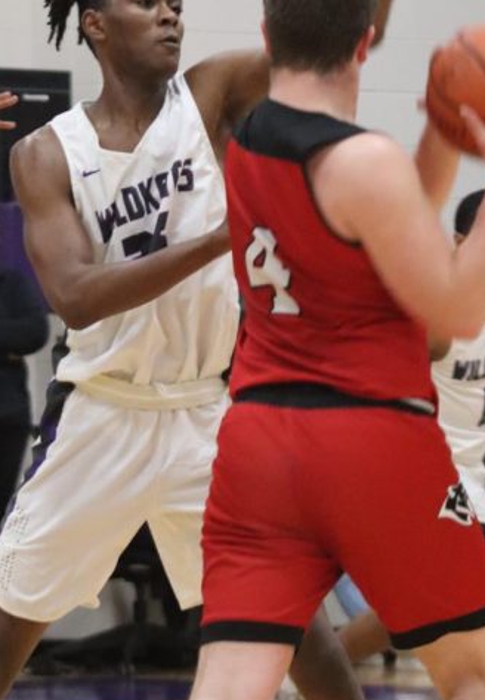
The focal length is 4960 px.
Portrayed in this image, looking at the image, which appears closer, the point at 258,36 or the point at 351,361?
the point at 351,361

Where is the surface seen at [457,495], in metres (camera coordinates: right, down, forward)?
(0.35, 0.24, 8.16)

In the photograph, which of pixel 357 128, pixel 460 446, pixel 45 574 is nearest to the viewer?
pixel 357 128

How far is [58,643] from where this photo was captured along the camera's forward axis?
2304 centimetres

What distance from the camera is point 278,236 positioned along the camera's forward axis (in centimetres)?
791

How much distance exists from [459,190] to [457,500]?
55.5 ft

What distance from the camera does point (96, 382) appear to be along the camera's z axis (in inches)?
384

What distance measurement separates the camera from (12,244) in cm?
2210

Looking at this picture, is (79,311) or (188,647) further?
(188,647)

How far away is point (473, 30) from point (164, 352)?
188cm

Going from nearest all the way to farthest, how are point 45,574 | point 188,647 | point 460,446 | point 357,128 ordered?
point 357,128, point 45,574, point 460,446, point 188,647

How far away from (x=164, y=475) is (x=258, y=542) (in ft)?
4.98

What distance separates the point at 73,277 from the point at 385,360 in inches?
52.0

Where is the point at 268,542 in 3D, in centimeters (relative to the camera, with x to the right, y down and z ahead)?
(4, 31, 804)

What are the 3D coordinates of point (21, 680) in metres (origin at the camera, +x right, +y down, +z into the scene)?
(-0.99, 1.47, 22.11)

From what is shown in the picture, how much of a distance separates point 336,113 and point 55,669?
47.9 ft

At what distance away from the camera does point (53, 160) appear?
9.68m

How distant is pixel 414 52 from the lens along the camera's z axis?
24.7 m

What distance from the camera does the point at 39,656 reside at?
73.6ft

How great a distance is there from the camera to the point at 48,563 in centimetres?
941

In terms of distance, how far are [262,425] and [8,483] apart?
1306cm

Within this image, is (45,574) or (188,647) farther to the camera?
(188,647)

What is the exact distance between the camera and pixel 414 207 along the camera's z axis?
7.64 meters
